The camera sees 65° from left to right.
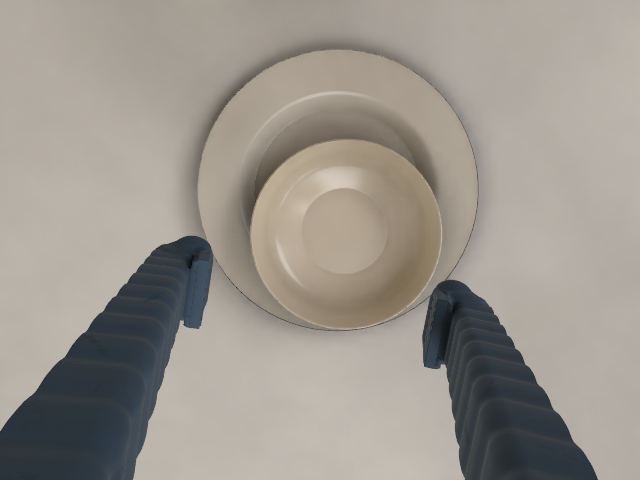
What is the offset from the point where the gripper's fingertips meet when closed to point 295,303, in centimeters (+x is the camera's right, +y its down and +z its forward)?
(-2.3, 2.7, 19.1)

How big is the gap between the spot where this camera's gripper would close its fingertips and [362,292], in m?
0.220

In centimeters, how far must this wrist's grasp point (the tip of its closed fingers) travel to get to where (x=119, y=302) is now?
14.5

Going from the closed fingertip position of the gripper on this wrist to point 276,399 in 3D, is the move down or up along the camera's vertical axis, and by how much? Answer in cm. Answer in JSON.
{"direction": "down", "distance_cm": 13.9}

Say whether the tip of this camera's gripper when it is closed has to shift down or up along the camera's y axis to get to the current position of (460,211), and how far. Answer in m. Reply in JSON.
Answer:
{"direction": "up", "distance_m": 0.063}

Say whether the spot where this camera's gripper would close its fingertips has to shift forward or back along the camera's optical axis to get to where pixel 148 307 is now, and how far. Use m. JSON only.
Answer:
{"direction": "back", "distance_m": 0.127}

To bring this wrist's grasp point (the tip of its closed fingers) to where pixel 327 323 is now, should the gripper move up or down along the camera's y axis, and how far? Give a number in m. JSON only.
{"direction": "down", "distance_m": 0.045}

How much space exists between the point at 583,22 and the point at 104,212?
1.710ft

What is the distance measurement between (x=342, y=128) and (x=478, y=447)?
16.08 inches

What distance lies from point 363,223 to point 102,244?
0.276m

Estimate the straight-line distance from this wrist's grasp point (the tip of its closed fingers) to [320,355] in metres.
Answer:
0.260

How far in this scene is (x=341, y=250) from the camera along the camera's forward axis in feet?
1.700

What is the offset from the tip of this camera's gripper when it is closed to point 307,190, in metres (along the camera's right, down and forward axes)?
(-0.012, -0.085, 0.206)

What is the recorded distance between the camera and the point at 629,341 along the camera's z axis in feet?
1.763

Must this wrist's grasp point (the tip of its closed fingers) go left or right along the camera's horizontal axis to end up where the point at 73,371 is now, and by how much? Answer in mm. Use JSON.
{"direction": "left", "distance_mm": 56}

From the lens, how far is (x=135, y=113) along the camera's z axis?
1.694ft

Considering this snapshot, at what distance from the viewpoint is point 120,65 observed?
1.675ft

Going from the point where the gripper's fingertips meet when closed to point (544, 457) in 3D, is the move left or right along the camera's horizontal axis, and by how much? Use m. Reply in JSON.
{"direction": "right", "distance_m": 0.052}

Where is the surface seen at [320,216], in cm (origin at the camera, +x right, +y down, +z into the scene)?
(0.1, -2.4, 51.4)

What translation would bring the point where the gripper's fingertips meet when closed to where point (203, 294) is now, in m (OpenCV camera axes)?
(-0.060, -0.006, -0.036)
